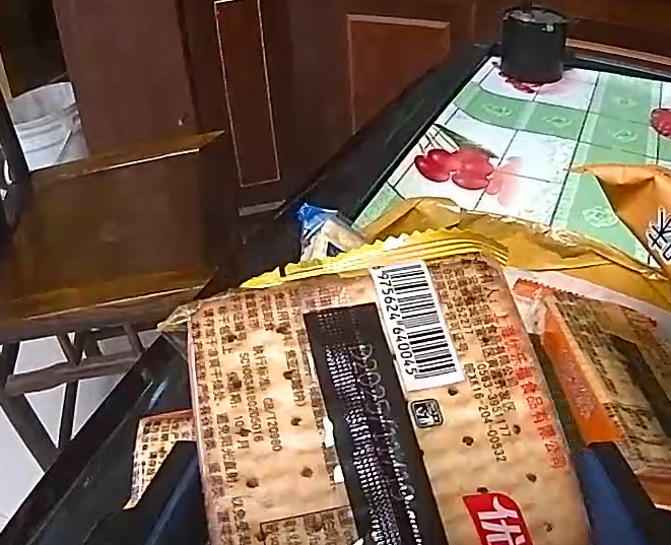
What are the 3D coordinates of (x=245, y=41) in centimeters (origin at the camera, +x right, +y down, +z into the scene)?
(-21.0, -52.0, 133.9)

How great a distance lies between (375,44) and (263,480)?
130.7cm

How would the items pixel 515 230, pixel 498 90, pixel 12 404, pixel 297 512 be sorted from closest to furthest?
pixel 297 512
pixel 515 230
pixel 498 90
pixel 12 404

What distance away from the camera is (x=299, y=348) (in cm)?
12.1

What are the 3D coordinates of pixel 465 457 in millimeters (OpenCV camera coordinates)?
(23, 33, 107)

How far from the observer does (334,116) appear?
4.754 ft

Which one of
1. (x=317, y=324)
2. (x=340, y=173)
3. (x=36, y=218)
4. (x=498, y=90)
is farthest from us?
(x=36, y=218)

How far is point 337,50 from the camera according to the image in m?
1.340

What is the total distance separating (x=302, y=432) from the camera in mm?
110

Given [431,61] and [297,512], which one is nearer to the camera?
[297,512]

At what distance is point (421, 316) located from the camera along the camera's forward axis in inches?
4.91

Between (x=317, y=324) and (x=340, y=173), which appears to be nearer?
(x=317, y=324)

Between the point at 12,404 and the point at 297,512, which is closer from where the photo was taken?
the point at 297,512

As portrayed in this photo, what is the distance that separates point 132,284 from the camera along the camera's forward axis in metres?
0.765

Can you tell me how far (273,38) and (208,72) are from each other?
0.545 feet

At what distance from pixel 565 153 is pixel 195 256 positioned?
523 millimetres

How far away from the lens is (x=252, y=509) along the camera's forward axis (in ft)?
0.333

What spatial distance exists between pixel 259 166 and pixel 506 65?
1.078 metres

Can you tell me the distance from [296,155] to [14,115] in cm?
89.7

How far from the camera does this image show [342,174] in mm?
396

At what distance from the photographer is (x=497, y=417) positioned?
0.364 ft

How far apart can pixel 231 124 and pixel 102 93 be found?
1.190 feet

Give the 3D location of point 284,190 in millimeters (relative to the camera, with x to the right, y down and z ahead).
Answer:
(-132, -211, 1602)
